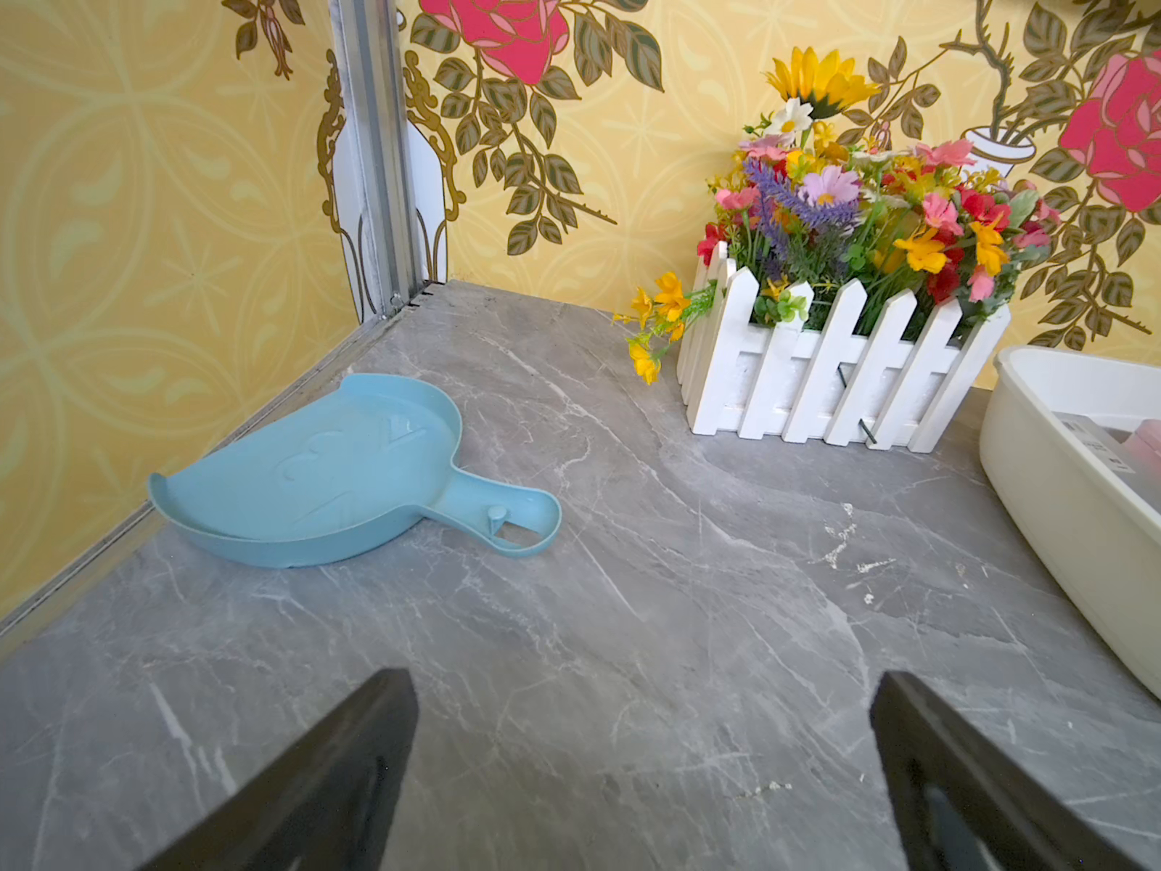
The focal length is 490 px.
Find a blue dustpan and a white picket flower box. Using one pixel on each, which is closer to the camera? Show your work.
Blue dustpan: at (300, 497), depth ≈ 26.1 cm
White picket flower box: at (759, 379), depth ≈ 34.0 cm
Depths: 26.1 < 34.0
Closer: blue dustpan
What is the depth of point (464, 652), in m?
0.215
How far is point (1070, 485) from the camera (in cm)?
27.3
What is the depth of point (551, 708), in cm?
20.2
